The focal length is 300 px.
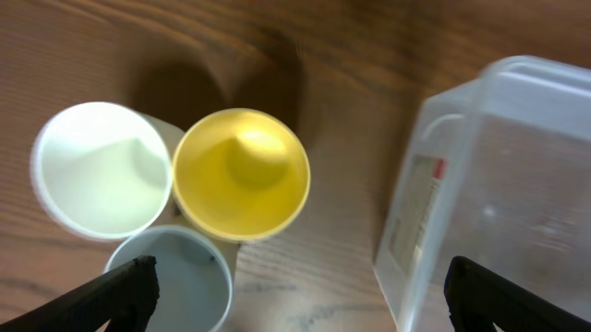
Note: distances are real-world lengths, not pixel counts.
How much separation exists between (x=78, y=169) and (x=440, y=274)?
11.44 inches

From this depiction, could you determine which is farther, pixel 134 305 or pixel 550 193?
pixel 550 193

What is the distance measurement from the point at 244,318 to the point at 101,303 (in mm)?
221

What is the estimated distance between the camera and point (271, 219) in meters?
0.188

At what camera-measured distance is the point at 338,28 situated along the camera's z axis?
0.235 metres

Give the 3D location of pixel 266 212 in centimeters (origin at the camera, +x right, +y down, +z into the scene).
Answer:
(-2.1, 2.9, 20.4)

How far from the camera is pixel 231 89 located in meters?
0.238

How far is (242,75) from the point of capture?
9.33 inches

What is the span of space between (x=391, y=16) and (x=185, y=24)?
0.528 ft

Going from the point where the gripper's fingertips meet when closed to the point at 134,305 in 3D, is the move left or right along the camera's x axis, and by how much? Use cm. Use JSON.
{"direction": "left", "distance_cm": 4.5}

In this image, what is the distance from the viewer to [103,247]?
252 mm

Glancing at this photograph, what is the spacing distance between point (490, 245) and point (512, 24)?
187 millimetres

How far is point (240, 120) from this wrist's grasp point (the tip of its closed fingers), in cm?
10.6

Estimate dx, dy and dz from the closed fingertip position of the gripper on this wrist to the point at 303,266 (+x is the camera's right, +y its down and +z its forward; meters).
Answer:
(0.005, 0.050, 0.166)

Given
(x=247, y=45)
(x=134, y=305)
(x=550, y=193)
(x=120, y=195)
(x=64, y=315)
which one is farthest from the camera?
(x=550, y=193)

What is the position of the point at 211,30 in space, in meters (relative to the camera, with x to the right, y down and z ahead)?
(-0.067, -0.107, 0.231)

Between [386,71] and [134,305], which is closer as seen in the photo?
[134,305]

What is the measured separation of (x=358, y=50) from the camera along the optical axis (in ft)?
0.779

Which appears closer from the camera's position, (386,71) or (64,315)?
(64,315)

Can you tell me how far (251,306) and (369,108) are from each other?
0.652 ft

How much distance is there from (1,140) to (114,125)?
133 mm

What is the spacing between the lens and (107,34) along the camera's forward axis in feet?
0.749

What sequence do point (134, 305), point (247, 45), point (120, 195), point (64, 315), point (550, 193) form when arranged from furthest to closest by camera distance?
point (550, 193), point (247, 45), point (120, 195), point (134, 305), point (64, 315)

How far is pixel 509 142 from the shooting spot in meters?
0.253

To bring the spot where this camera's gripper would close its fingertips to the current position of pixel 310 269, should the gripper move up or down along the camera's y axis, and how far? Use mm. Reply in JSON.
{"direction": "down", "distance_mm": 54}

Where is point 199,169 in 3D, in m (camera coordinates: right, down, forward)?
(-0.064, 0.000, 0.194)

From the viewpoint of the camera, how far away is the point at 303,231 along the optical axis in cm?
25.7
